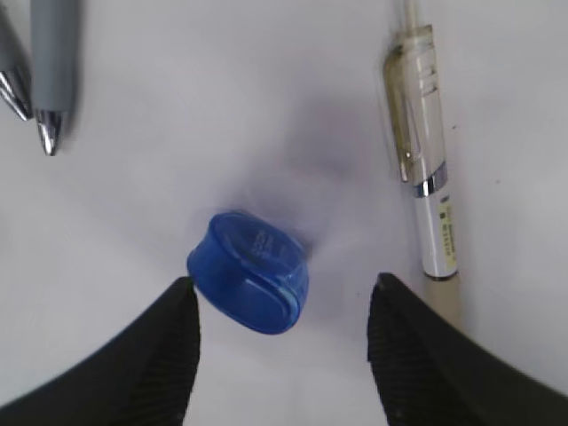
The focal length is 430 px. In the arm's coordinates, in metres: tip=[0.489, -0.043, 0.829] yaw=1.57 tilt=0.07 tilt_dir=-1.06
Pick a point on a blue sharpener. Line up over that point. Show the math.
Blue sharpener: at (250, 282)
Going straight down, the gripper lands at: (283, 262)
Error right in the image ≈ -0.009 m
Error up in the image ≈ -0.003 m
Image right, in the arm's axes = (cos(yaw), sin(yaw)) = (cos(1.57), sin(1.57)) = (0.001, 1.000)
Image up, in the arm's axes = (-sin(yaw), cos(yaw)) = (-1.000, 0.001)
Move = error right * image right + error up * image up = -0.009 * (0.001, 1.000) + (-0.003) * (-1.000, 0.001) = (0.003, -0.009) m
New position = tip + move = (0.489, -0.043) + (0.003, -0.009) = (0.492, -0.052) m
Length of the move = sqrt(0.003^2 + (-0.009)^2) = 0.009 m
Lined up already (within 0.02 m)? 0.009 < 0.02, so yes
